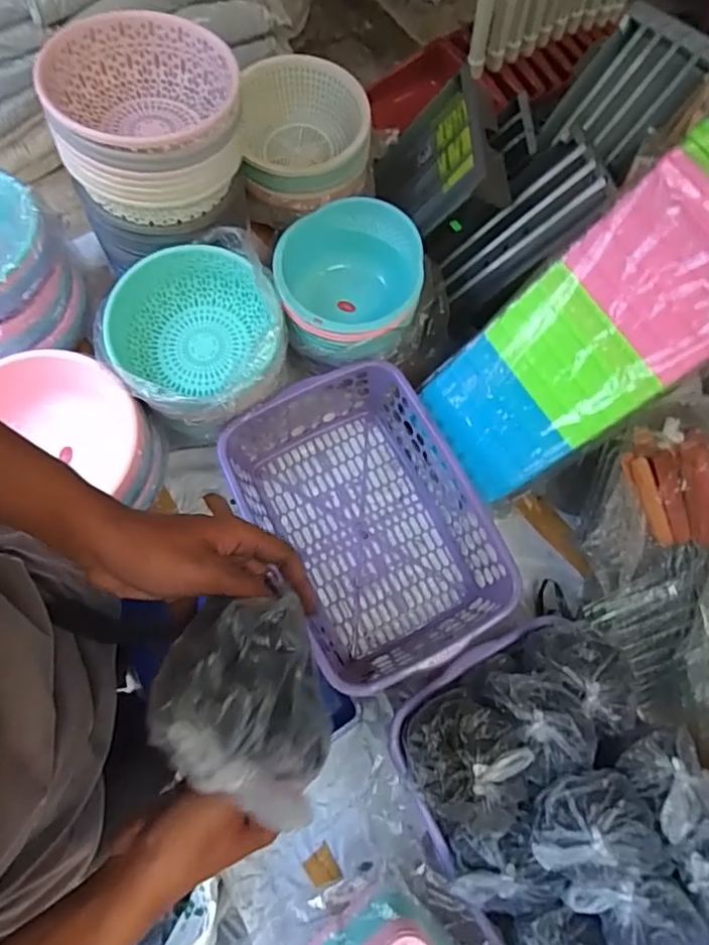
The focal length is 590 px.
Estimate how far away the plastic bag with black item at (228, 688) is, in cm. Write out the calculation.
Edges: (272, 573), (272, 831)
True size: about 15.9 cm
Size in the image = 831 - 573 = 258 px
Distance from the camera = focal length * true size / size in the image = 590 * 15.9 / 258 = 36.4 cm
